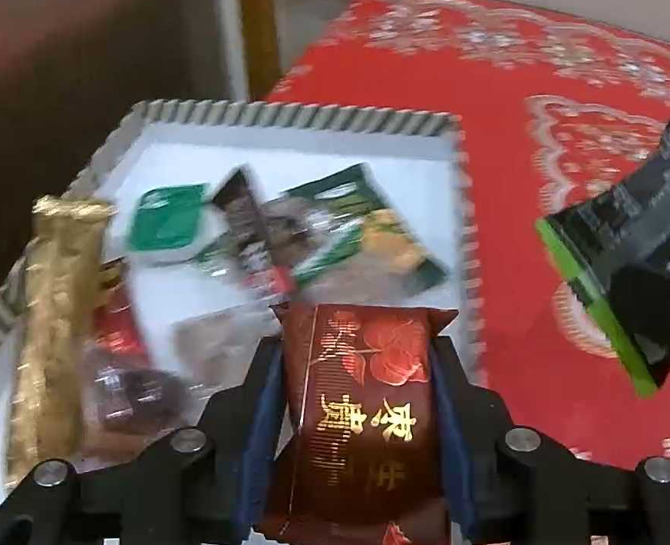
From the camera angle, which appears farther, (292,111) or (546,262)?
(292,111)

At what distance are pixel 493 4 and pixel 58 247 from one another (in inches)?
25.26

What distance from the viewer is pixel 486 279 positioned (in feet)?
0.816

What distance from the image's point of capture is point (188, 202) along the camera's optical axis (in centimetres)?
26.1

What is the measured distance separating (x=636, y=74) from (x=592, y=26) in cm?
16.0

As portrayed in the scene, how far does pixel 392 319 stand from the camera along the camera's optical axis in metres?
0.115

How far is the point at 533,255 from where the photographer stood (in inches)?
10.21

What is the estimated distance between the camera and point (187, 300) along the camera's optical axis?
0.237m

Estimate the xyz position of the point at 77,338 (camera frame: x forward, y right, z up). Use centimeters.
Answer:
(19.3, -11.8, -3.2)

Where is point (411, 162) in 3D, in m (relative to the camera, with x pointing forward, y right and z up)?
(0.305, 0.051, 0.072)

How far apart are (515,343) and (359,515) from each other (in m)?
0.152

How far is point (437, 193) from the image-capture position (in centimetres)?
28.6

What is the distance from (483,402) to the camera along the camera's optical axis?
0.301 ft

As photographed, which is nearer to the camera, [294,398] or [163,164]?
[294,398]

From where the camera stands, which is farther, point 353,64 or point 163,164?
point 353,64

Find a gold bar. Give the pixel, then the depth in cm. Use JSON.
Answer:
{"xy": [58, 330], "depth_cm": 18.5}

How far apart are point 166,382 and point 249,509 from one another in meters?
0.110

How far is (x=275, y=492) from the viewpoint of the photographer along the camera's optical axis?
0.097m
